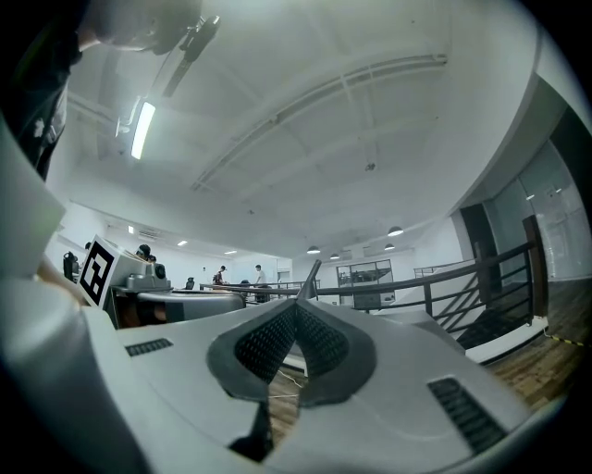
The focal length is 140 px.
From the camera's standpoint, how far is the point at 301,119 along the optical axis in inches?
82.15

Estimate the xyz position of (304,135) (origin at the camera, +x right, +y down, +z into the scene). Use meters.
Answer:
(0.182, -1.947, 2.417)

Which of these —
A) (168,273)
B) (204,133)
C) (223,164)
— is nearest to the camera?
(204,133)

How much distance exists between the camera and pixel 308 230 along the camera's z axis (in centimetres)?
639.8

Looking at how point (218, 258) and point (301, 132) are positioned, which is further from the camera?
point (218, 258)

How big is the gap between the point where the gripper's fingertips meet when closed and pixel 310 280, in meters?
0.86

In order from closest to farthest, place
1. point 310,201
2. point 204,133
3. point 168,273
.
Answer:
point 204,133, point 310,201, point 168,273

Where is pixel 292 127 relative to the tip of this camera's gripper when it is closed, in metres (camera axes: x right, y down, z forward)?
(-0.044, -2.045, 2.120)

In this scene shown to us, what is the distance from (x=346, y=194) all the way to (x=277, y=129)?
9.618ft

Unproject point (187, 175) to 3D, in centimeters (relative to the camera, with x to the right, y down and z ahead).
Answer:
(-270.8, -148.2, 283.8)

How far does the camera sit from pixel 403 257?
20.775 ft

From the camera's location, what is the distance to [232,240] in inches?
216.35

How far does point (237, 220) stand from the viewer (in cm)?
492.4

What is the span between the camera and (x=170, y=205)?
3623 millimetres

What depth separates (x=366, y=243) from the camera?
6.69 meters

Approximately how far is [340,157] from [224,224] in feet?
14.52

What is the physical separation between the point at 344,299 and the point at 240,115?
850.1 cm

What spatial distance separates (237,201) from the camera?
4.33 metres

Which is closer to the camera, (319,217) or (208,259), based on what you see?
(319,217)

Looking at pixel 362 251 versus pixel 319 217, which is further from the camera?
pixel 362 251

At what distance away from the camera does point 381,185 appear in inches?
149.66

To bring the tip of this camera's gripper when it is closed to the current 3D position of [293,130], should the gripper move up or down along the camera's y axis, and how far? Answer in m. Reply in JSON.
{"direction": "up", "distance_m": 2.033}

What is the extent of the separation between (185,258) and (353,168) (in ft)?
29.31

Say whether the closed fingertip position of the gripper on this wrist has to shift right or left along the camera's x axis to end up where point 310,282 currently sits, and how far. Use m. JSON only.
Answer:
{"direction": "right", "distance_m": 0.106}

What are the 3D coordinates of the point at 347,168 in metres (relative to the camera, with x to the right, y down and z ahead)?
(1.311, -1.686, 3.233)

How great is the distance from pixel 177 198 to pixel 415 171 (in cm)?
714.3

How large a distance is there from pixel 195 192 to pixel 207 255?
4.97m
